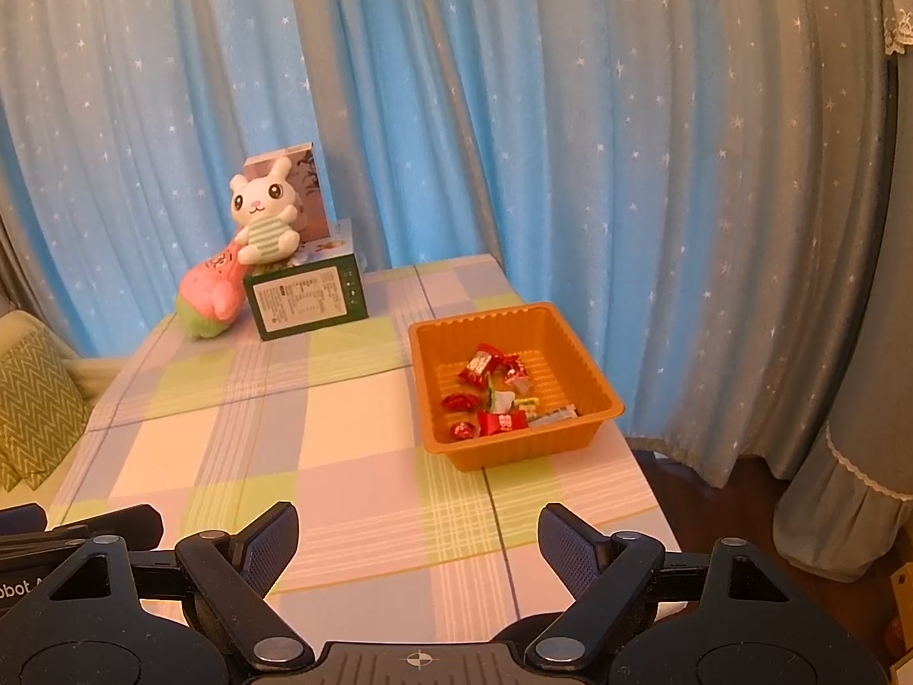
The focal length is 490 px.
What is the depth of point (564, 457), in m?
0.526
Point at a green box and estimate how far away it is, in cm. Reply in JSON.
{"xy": [310, 291], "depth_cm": 81.7}
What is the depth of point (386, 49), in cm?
84.4
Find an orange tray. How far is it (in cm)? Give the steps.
Location: (564, 372)
Opposite edges: (418, 401), (599, 369)
Apparent size = √((599 − 418)² + (401 − 369)²) = 184 px
Actual size ≈ 21.5 cm
Depth = focal length × actual size / apparent size = 490 × 21.5 / 184 = 57.3 cm
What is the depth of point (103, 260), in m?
1.269
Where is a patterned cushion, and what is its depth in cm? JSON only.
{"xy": [21, 404], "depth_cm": 109.7}
